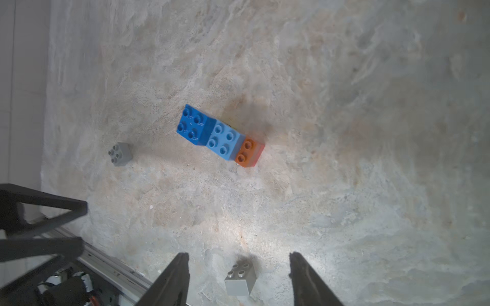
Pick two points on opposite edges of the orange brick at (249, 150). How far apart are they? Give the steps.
Real size: about 3.2 cm
Opposite edges: (242, 166), (255, 141)
Size in the image = sqrt((255 - 242)^2 + (166 - 141)^2) = 28 px
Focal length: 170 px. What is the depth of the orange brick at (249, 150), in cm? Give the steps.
Depth = focal length * real size / size in the image = 170 * 3.2 / 28 = 19.4 cm
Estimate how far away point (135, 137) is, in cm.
33.8
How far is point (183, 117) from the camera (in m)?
0.195
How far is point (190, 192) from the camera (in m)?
0.287
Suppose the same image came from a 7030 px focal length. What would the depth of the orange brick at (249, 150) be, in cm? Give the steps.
Depth = focal length * real size / size in the image = 7030 * 3.2 / 28 = 803.4 cm
